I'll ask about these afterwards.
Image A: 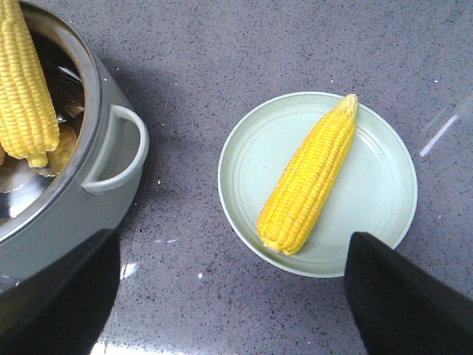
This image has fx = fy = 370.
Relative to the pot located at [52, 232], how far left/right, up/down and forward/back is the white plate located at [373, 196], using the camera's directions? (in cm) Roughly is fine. 28 cm to the right, 2 cm up and 10 cm forward.
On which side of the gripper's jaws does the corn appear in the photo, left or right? Right.
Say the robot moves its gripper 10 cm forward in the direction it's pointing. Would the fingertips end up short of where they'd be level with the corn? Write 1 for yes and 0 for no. 1
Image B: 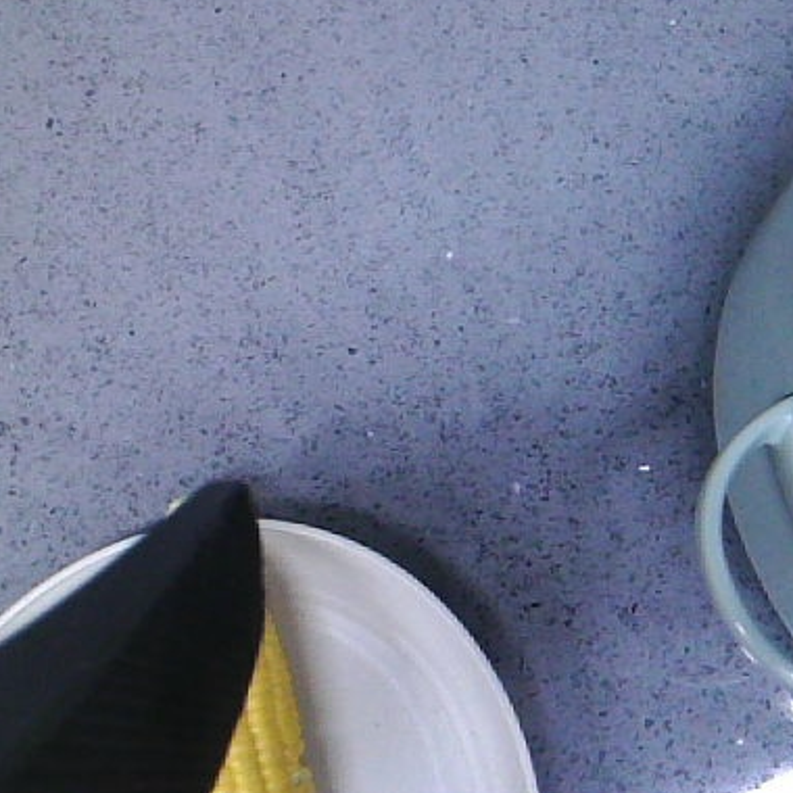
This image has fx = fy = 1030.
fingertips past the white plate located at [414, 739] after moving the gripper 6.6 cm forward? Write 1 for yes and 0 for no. 0
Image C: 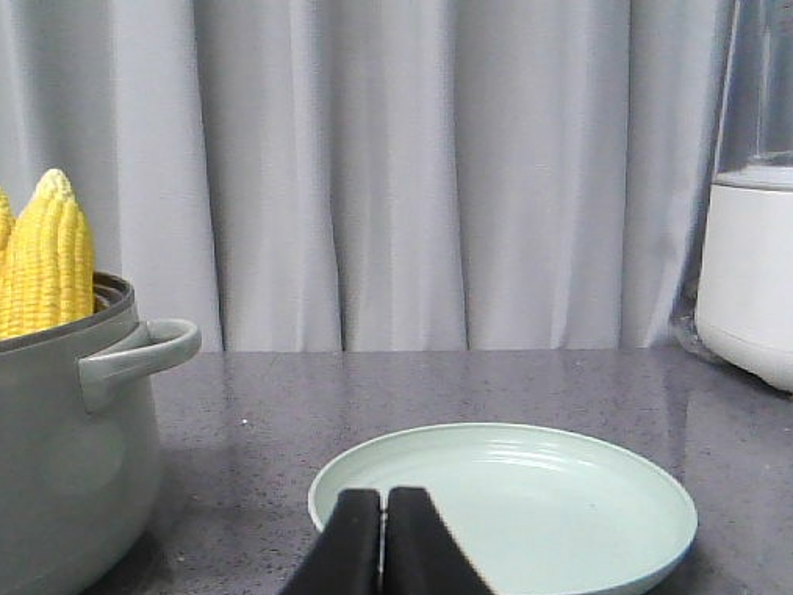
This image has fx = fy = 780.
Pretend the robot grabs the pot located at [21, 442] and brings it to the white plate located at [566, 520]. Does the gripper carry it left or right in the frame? Right.
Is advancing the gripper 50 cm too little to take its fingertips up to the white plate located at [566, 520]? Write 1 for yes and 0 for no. 0
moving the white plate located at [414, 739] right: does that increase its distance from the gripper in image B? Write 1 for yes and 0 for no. 0
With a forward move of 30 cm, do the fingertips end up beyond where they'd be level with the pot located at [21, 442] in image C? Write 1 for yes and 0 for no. 1
